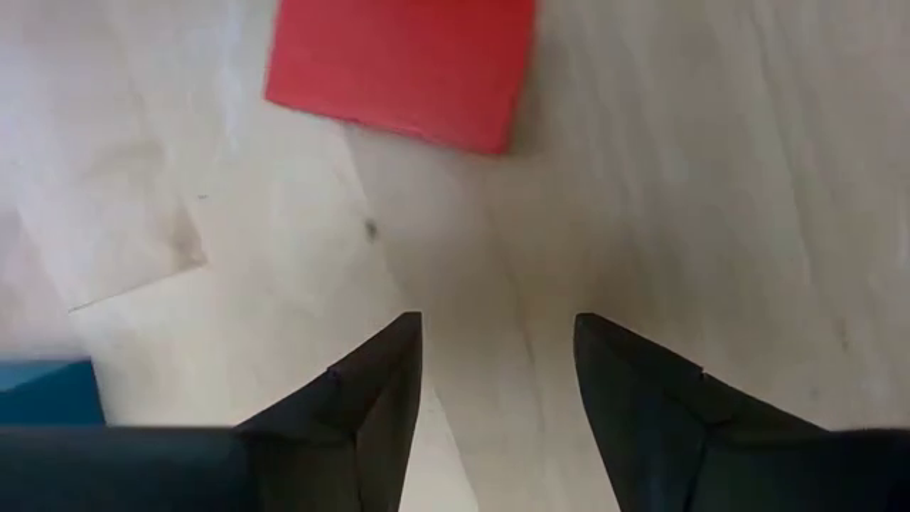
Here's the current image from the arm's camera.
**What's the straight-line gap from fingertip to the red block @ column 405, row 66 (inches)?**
About 2.5 inches.

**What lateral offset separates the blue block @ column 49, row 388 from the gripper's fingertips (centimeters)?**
11.6 centimeters left.

